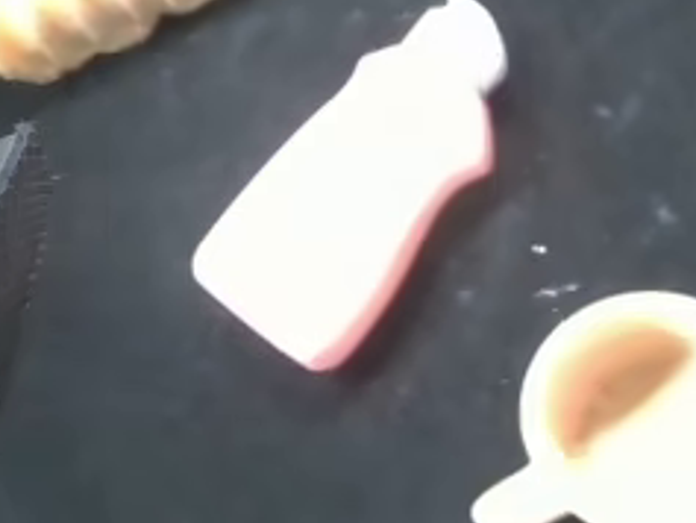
To grasp the bottle at <306, 251>, what opening width is needed? A rough figure will do. Answer in a sentence.
Answer: The bottle at <306, 251> measures 2 inches across.
Looking at this picture, how long is the bottle at <306, 251>? A rough figure will do. Answer in a sentence.
Answer: Based on the photo, the length of the bottle at <306, 251> is estimated at 5 inches.
Give the depth of the cup at <659, 395> relative to the camera. A rough figure will do. Answer in a sentence.
Answer: The z-distance from the camera to the cup at <659, 395> is 9 inches.
The bottle at <306, 251> and the cup at <659, 395>: distance? A rough figure will do. Answer in a sentence.
Answer: The Euclidean distance from the bottle at <306, 251> to the cup at <659, 395> measures 4 inches.
